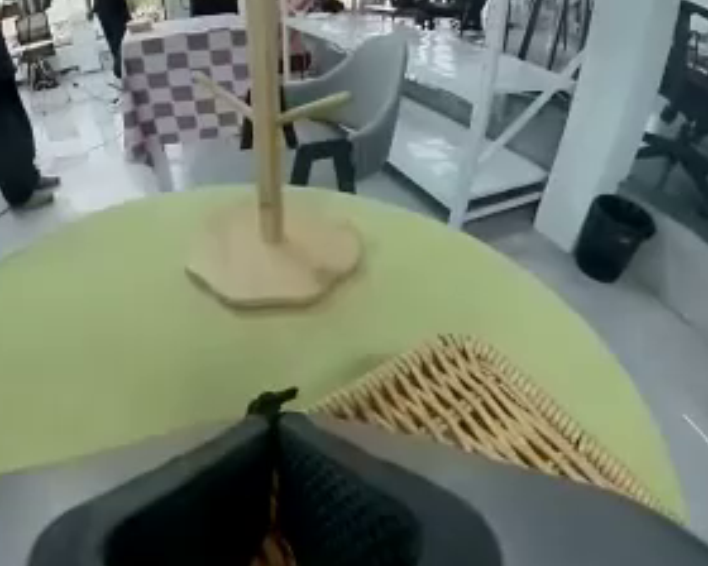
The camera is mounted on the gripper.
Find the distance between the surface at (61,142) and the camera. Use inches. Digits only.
83.2
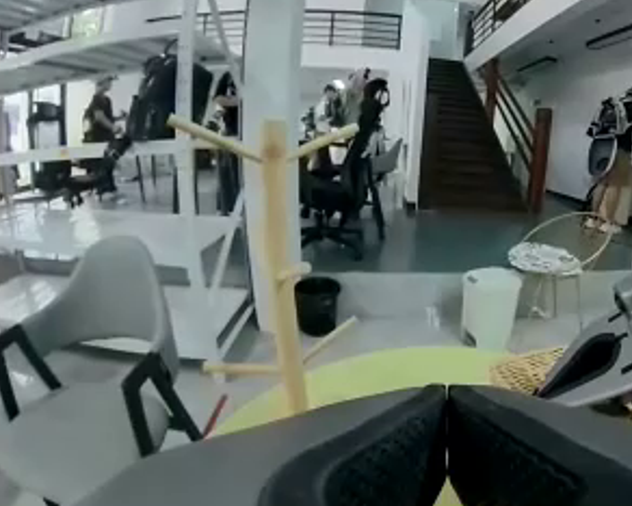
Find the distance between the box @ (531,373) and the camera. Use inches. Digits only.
12.0
